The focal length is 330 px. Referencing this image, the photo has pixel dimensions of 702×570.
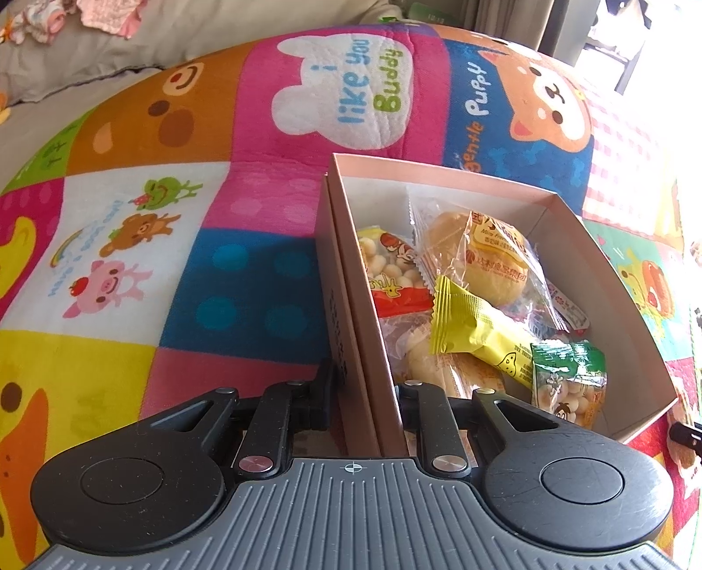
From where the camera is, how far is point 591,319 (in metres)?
0.184

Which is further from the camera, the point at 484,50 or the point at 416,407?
the point at 484,50

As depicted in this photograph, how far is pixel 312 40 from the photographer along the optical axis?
0.256 m

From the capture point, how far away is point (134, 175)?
251 millimetres

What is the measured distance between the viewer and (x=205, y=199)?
0.243 meters

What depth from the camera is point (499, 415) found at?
0.075 metres

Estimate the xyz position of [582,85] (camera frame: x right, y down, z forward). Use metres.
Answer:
(0.300, -0.269, 0.289)

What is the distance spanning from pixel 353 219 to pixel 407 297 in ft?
0.229

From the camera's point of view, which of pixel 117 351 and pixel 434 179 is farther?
pixel 434 179

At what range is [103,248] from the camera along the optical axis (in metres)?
0.203

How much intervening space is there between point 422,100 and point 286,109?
12.6 cm

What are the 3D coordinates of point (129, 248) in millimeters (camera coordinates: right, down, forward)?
(-166, -30, 202)

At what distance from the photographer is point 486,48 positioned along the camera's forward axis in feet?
0.920

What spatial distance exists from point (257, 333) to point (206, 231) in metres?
0.095

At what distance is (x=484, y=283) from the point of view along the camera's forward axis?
6.25 inches

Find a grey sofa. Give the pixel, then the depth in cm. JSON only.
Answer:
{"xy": [131, 57], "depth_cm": 58.6}

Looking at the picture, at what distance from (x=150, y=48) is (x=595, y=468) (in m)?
1.076

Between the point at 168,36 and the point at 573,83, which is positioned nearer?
the point at 573,83
